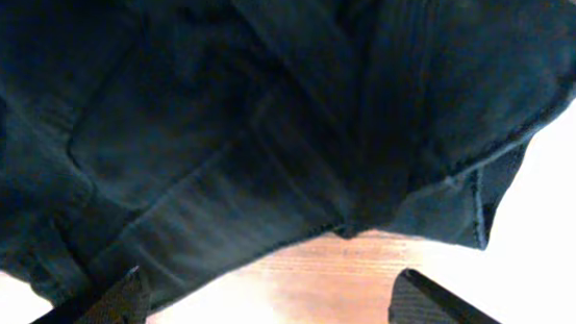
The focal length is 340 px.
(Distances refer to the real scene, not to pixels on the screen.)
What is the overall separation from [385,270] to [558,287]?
0.249ft

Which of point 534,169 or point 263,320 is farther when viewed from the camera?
point 263,320

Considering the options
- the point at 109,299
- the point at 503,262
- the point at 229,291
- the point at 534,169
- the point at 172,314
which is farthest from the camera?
the point at 172,314

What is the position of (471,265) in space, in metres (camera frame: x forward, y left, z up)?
(0.165, -0.087, -0.049)

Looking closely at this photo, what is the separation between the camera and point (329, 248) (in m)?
0.18

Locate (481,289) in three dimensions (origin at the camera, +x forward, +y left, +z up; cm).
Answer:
(17.0, -9.5, -6.2)

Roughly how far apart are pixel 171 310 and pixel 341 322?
0.376 ft

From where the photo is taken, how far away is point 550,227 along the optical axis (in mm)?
149

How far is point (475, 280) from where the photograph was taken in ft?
0.55

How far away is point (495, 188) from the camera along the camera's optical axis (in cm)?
14.5

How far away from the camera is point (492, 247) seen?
159 millimetres

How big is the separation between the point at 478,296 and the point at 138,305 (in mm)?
161

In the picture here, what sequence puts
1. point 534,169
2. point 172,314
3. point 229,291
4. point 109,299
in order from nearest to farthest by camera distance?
point 109,299, point 534,169, point 229,291, point 172,314

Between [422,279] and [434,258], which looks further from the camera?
[434,258]

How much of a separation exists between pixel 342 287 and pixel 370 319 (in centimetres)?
2.8

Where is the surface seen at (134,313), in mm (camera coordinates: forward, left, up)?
(86, 40, -40)

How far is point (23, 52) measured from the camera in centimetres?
14.1

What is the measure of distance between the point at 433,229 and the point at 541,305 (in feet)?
0.23

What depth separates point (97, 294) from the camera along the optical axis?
7.0 centimetres

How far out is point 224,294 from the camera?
0.685ft

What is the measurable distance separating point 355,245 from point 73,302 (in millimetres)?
133

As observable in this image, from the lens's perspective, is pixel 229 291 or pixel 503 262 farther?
pixel 229 291

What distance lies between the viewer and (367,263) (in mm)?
176
